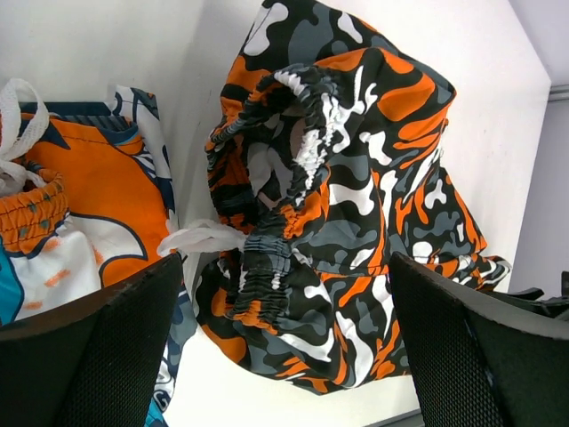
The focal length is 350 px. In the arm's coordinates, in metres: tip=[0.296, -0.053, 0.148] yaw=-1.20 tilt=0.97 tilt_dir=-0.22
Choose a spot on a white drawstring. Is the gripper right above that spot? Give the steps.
White drawstring: pixel (14, 175)
Going straight down, the gripper lands at: (253, 247)
Offset right in the picture ≈ -0.087 m
Offset up in the picture ≈ 0.035 m
Picture right, in the arm's axes = (cos(yaw), sin(yaw)) = (cos(-1.20), sin(-1.20)) = (0.362, -0.932)
Picture up, in the arm's axes = (-sin(yaw), cos(yaw)) = (0.932, 0.362)
Move = offset right × picture right + offset up × picture up = -0.087 × (0.362, -0.932) + 0.035 × (0.932, 0.362) = (0.001, 0.094) m
Target = tip + move = (0.296, -0.053) + (0.001, 0.094) = (0.297, 0.041) m
Distance to move = √(0.001² + 0.094²) = 0.094 m
Lined up (within 0.02 m)? 0.094 ≥ 0.02, so no
